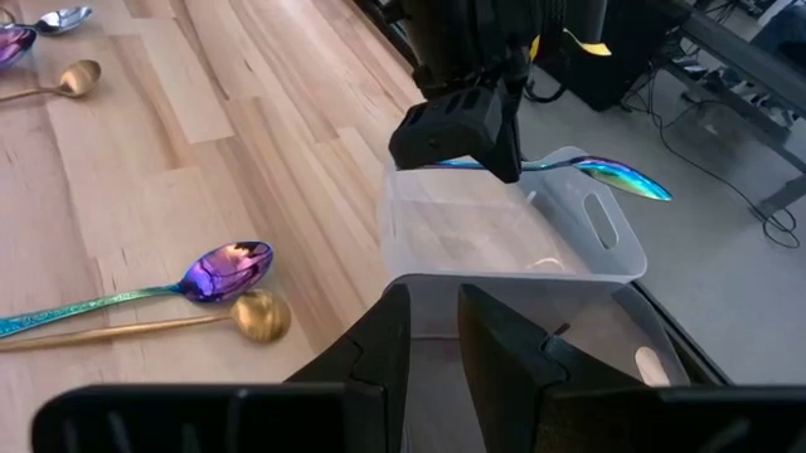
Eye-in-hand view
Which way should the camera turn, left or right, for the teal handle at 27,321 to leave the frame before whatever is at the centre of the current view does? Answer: right
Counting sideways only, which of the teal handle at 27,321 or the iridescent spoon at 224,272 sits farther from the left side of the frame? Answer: the iridescent spoon
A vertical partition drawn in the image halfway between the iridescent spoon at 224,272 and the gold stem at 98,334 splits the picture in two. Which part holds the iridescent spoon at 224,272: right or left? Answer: right
